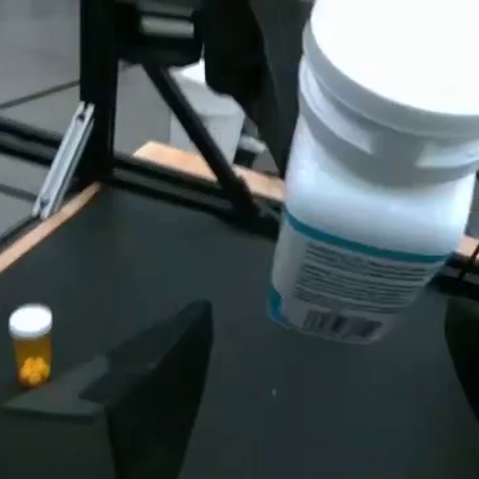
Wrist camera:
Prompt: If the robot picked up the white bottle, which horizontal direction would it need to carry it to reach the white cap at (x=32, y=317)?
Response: left

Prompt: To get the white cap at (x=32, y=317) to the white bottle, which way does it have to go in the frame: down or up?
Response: up

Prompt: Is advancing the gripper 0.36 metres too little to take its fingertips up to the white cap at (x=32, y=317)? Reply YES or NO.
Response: NO

